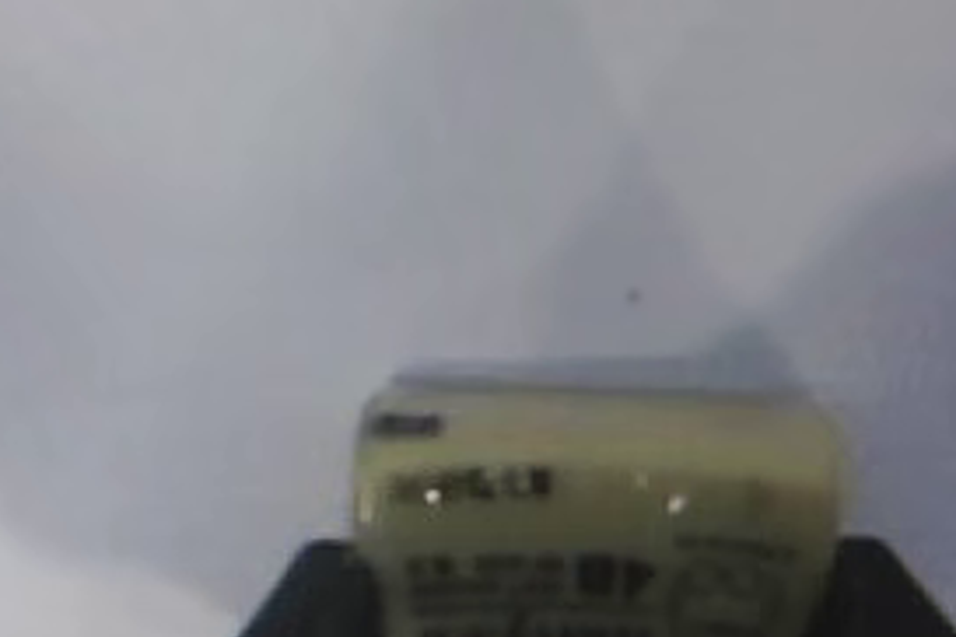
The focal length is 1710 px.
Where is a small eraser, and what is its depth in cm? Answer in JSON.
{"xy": [604, 561], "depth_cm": 11.2}
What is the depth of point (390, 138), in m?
0.12
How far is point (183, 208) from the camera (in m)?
0.12
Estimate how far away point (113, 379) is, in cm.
12.2
